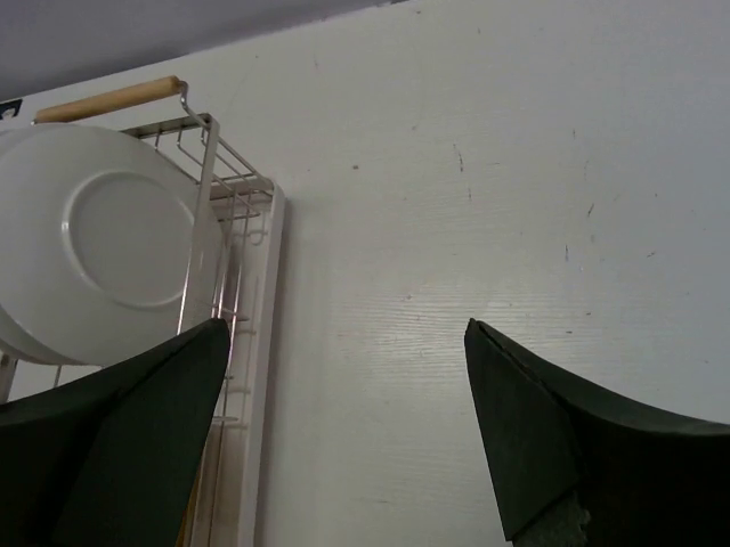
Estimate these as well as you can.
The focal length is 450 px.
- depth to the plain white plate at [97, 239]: 12.8 in.
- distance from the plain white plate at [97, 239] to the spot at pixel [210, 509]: 10.3 in.
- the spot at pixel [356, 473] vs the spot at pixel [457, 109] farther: The spot at pixel [457, 109].
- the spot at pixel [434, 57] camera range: 19.4 in.
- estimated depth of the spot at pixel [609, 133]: 15.9 in.
